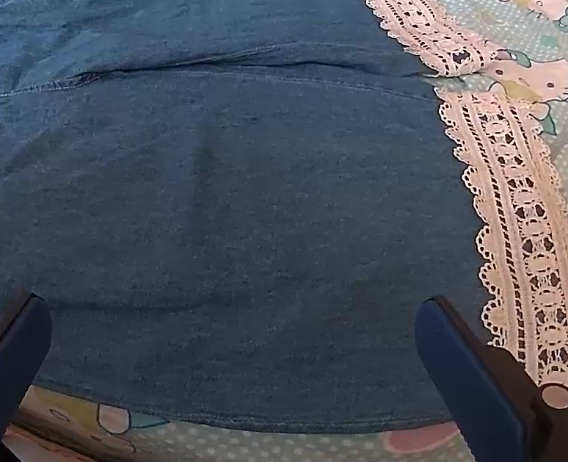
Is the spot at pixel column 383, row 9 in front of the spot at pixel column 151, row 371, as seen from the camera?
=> No.
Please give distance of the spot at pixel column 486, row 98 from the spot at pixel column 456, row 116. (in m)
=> 0.033 meters.
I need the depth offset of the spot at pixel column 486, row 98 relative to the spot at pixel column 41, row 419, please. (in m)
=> 0.071 meters.
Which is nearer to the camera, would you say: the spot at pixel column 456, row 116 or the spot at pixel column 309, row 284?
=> The spot at pixel column 309, row 284.
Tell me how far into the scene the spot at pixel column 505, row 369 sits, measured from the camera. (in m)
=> 0.081 meters.
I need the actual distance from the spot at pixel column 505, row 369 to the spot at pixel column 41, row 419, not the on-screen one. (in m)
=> 0.221 meters.
